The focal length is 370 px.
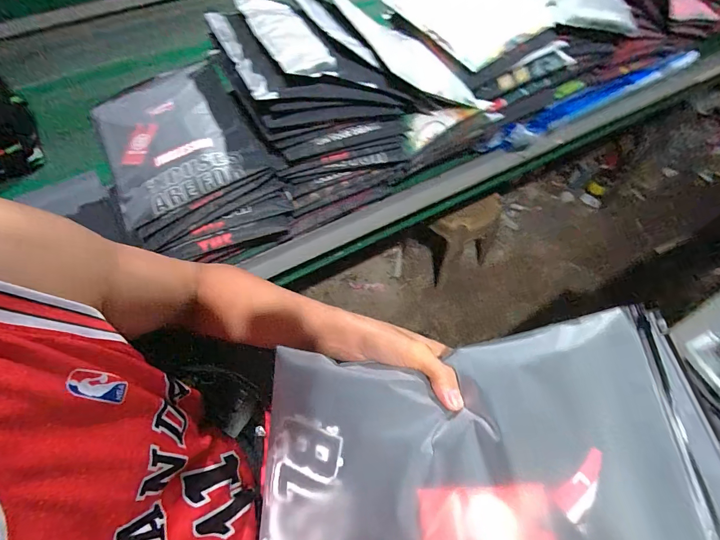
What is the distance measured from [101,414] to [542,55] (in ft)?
3.319

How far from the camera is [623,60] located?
3.484 ft

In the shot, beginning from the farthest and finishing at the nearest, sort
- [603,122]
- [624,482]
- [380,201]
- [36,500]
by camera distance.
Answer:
[603,122]
[380,201]
[624,482]
[36,500]

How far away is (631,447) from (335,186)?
1.973ft

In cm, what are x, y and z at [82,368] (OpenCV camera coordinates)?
(-17.6, 6.2, 23.1)

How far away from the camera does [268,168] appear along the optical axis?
2.077ft

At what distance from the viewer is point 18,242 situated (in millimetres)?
228

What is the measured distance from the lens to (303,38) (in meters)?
0.614

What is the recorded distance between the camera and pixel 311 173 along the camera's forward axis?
683 millimetres

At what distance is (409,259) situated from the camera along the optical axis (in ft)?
5.777

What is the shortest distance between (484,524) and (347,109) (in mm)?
595

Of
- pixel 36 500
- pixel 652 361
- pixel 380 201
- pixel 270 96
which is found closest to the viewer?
pixel 36 500

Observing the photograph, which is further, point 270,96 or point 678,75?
point 678,75

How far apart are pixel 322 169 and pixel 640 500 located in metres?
0.615

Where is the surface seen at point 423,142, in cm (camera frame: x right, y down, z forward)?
(13.2, -26.4, 75.5)

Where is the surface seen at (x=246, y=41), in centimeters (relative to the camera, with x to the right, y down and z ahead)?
(-19.9, -40.3, 64.3)

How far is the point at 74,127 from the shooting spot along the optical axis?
110.2cm

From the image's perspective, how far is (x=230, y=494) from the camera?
40.8cm

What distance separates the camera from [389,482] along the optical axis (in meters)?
0.290

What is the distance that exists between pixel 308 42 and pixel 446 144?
0.345 meters

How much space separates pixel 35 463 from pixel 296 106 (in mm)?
536

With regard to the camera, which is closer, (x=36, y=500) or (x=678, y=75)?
(x=36, y=500)
